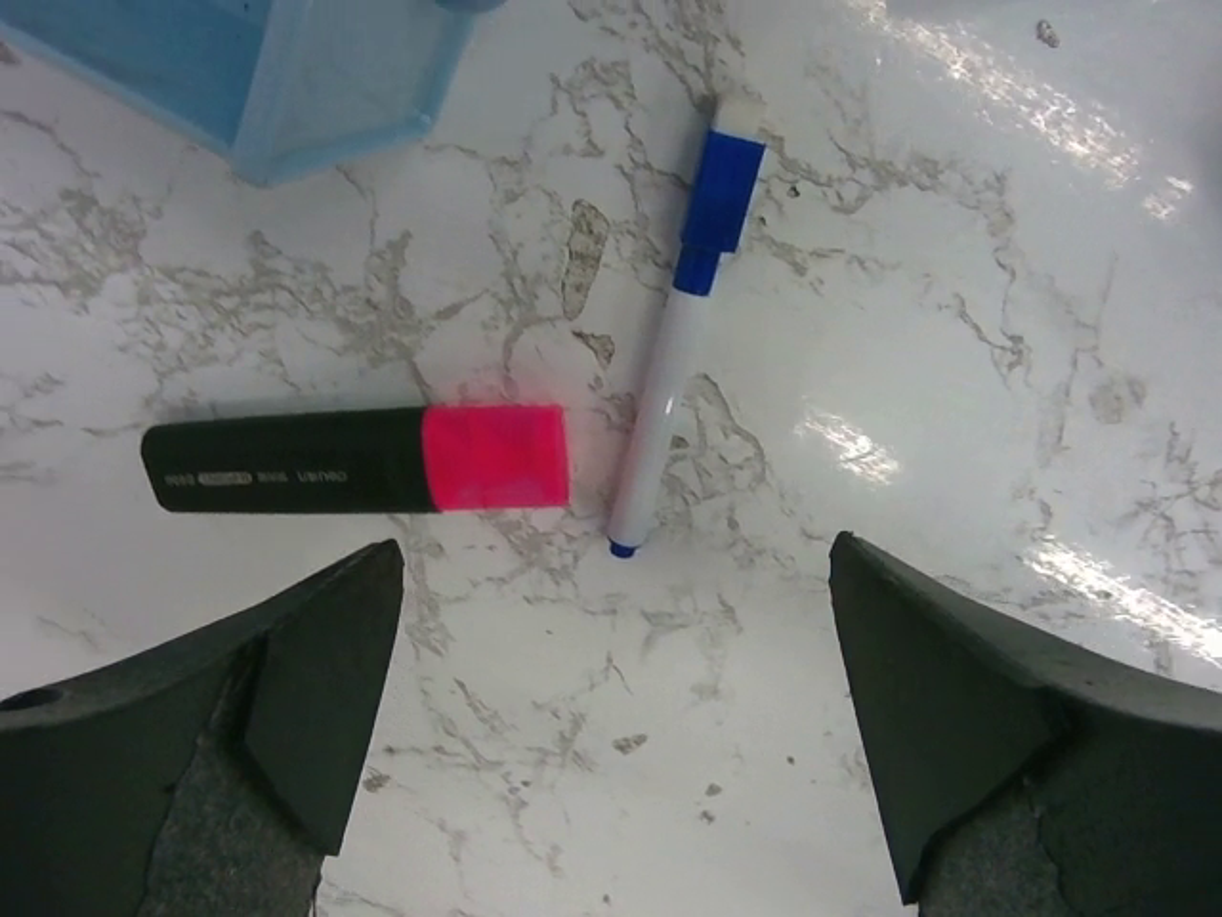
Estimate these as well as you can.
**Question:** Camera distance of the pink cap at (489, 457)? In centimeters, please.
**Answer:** 17.6

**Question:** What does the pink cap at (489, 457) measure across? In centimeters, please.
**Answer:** 3.3

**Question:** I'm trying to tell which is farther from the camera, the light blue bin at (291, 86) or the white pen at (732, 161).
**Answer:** white pen

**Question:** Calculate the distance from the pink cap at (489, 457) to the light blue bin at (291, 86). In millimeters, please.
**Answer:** 97

